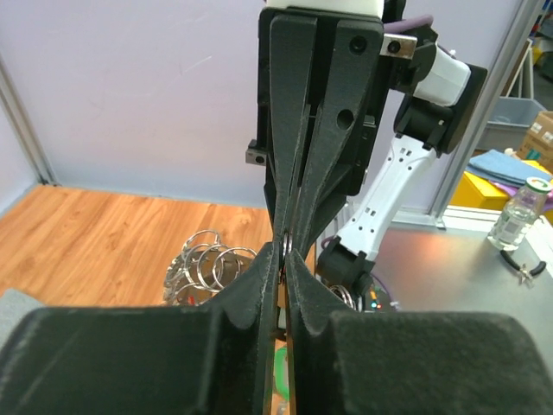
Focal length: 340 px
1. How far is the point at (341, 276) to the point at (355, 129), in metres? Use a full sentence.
The segment joining the point at (341, 276) and the point at (355, 129) has a length of 0.375 metres.
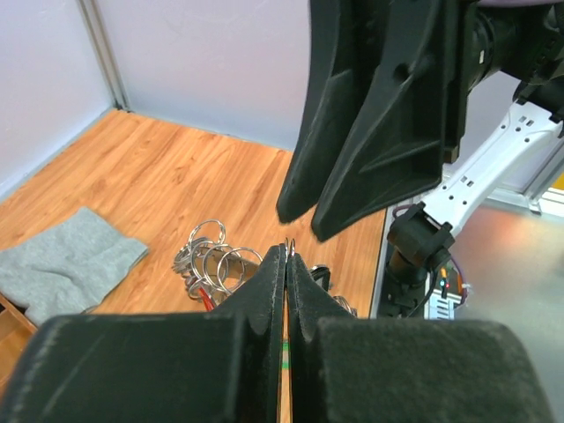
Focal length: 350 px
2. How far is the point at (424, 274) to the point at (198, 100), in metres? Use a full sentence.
The segment joining the point at (424, 274) and the point at (198, 100) has a length of 0.650 metres.
